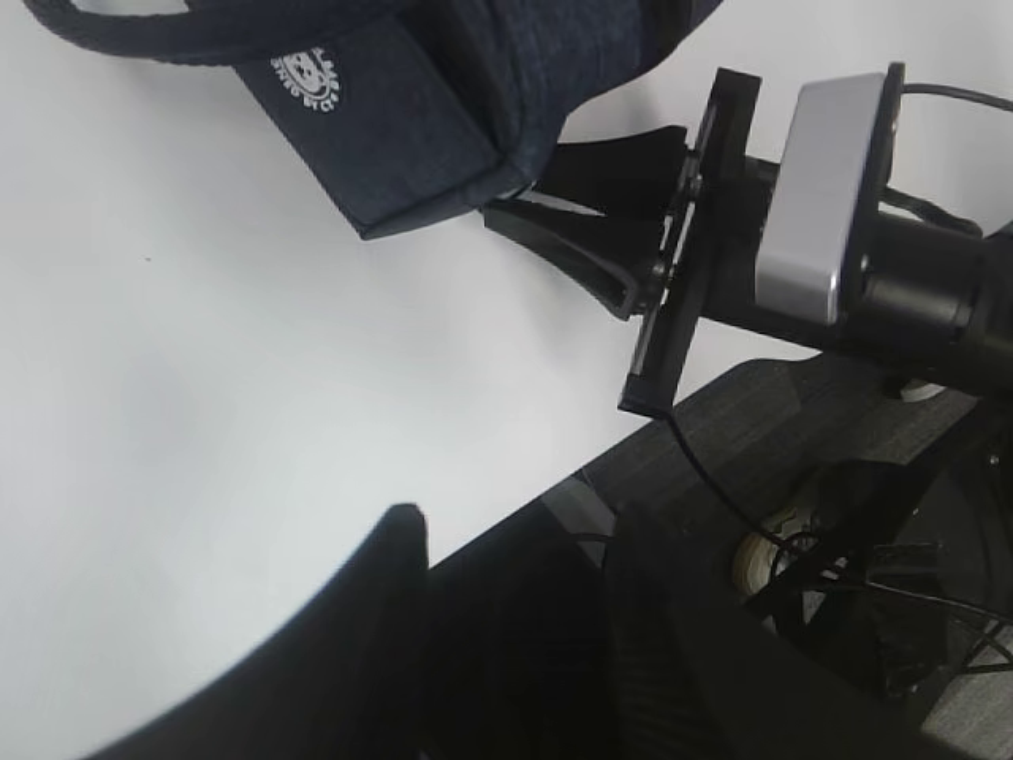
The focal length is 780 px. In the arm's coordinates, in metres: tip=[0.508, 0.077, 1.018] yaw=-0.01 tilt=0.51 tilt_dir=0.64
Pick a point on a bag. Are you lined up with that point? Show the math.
Bag: pixel (423, 110)
Going straight down, the gripper lands at: (289, 385)
Error right in the picture: about 0.026 m
Error up in the picture: about 0.099 m
Picture right, in the arm's axes = (cos(yaw), sin(yaw)) = (cos(-0.01), sin(-0.01)) = (1.000, -0.010)
Picture up, in the arm's axes = (-sin(yaw), cos(yaw)) = (0.010, 1.000)
Move = error right * picture right + error up * picture up = 0.026 * (1.000, -0.010) + 0.099 * (0.010, 1.000) = (0.027, 0.099) m
Target = tip + move = (0.508, 0.077) + (0.027, 0.099) = (0.535, 0.176) m
Distance to move = sqrt(0.027^2 + 0.099^2) = 0.103 m
Lined up (within 0.02 m)? 0.103 >= 0.02, so no
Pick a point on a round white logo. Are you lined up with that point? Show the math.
Round white logo: pixel (307, 75)
Going straight down, the gripper lands at: (289, 385)
Error right in the picture: about -0.002 m
Error up in the picture: about 0.119 m
Picture right, in the arm's axes = (cos(yaw), sin(yaw)) = (cos(-0.01), sin(-0.01)) = (1.000, -0.010)
Picture up, in the arm's axes = (-sin(yaw), cos(yaw)) = (0.010, 1.000)
Move = error right * picture right + error up * picture up = -0.002 * (1.000, -0.010) + 0.119 * (0.010, 1.000) = (-0.001, 0.119) m
Target = tip + move = (0.508, 0.077) + (-0.001, 0.119) = (0.507, 0.196) m
Distance to move = sqrt((-0.001)^2 + 0.119^2) = 0.119 m
Lined up (within 0.02 m)? 0.119 >= 0.02, so no
